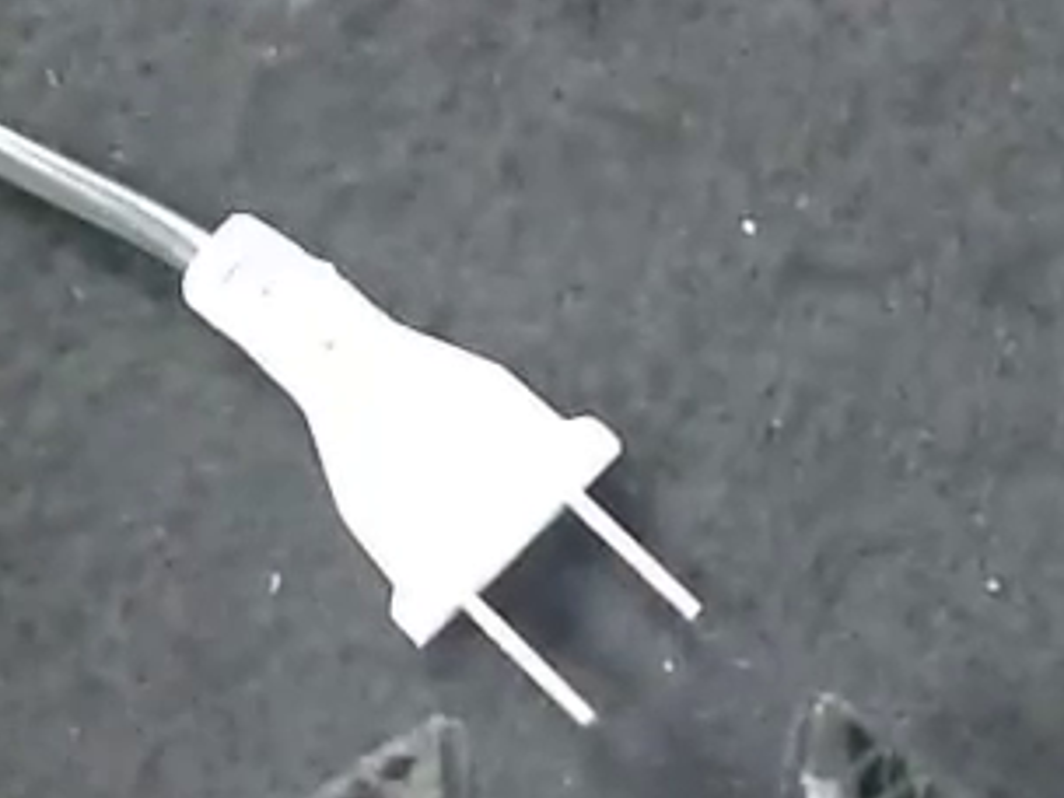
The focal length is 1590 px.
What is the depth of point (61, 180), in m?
0.146
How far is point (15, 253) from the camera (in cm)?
14.7
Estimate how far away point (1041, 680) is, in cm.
14.2
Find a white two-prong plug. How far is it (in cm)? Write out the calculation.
Pixel: (449, 463)
Opposite edges: (374, 557), (490, 361)
Span in pixels = sqrt((490 - 374)^2 + (557 - 361)^2) = 228 px
True span ≈ 2.0 cm
Distance from the camera = focal length * true span / span in pixels = 1590 * 2.0 / 228 = 13.9 cm
